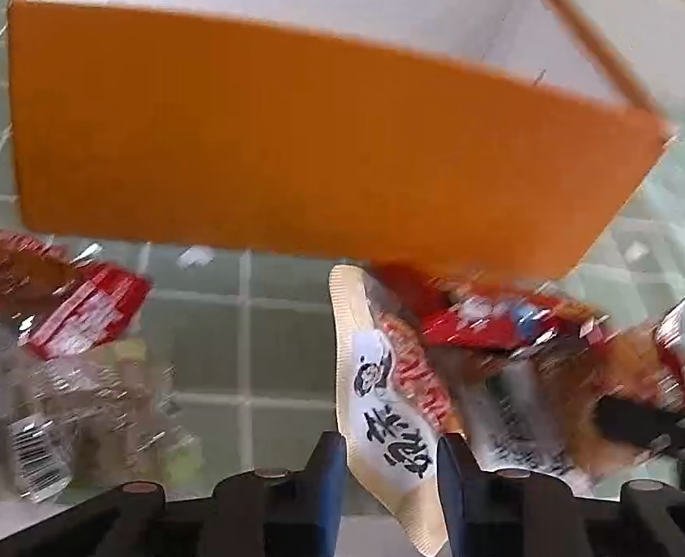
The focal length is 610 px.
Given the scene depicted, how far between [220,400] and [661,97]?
614 mm

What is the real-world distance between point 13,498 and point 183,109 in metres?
0.153

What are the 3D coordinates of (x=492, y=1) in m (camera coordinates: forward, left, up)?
(0.412, -0.108, 0.210)

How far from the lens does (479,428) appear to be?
0.229 meters

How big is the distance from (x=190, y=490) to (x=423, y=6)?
0.366 m

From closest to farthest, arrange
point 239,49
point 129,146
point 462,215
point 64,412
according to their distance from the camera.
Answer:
point 64,412 → point 239,49 → point 129,146 → point 462,215

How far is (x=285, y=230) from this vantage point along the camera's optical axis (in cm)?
28.4

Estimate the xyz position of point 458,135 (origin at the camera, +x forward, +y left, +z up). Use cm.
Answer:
(25.1, -4.9, 6.1)

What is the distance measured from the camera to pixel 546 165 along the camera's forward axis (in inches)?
10.66

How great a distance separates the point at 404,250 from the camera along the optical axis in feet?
1.006

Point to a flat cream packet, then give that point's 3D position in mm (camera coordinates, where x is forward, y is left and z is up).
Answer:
(389, 413), at (172, -13, -39)

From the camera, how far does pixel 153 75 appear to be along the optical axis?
21.0 centimetres

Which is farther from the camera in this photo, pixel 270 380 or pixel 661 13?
pixel 661 13

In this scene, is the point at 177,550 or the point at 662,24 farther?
the point at 662,24

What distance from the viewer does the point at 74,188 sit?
9.66 inches

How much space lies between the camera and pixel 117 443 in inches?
7.16

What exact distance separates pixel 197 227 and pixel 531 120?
15.7cm

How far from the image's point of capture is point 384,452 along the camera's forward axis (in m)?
0.168
